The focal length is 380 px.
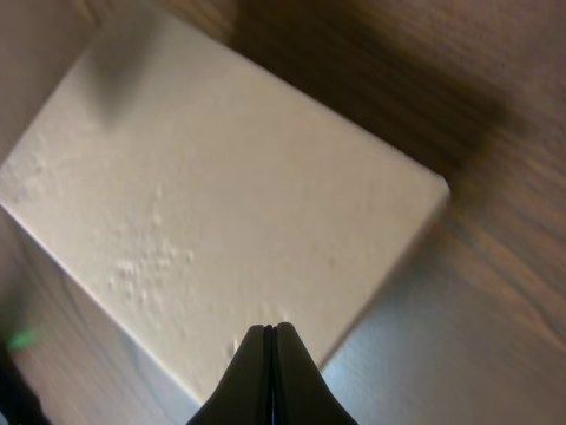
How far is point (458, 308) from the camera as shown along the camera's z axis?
0.807 feet

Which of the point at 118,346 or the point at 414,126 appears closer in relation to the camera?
the point at 414,126

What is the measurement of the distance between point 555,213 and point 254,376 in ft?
0.740

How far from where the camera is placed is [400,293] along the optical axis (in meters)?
0.259

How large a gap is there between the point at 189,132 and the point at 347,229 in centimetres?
9.0

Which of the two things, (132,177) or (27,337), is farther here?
(27,337)

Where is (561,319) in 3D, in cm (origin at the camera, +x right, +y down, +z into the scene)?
(16.3, 6.2, 22.6)

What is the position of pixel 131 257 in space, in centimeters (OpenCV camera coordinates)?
(-7.5, 2.2, 18.7)

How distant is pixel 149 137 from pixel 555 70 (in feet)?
0.749

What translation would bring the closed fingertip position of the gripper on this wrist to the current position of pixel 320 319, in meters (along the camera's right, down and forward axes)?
(0.019, 0.012, 0.073)

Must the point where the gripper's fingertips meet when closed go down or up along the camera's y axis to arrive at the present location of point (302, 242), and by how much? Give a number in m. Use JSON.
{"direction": "up", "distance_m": 0.021}

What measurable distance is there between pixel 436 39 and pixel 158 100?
17.4 cm

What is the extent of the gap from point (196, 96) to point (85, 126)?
65 millimetres

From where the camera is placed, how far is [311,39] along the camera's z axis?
0.882 ft

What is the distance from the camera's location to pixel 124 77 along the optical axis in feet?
0.656

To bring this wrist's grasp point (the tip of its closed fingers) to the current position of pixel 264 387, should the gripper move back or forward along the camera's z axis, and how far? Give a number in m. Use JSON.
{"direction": "back", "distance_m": 0.024}

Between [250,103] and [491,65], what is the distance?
0.152m

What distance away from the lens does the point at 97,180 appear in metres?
0.196

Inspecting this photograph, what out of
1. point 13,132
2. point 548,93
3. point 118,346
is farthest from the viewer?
point 13,132

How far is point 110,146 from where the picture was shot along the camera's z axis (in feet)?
0.644

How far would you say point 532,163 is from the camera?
0.741 ft

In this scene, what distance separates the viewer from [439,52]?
0.240m

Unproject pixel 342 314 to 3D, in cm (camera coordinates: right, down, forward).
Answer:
(2.6, 4.4, 16.6)

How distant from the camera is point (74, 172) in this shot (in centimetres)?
19.9

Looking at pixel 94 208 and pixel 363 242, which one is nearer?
pixel 363 242

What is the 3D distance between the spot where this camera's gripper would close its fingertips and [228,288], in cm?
8.5

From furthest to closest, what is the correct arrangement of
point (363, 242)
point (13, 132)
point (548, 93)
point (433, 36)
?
point (13, 132) → point (433, 36) → point (548, 93) → point (363, 242)
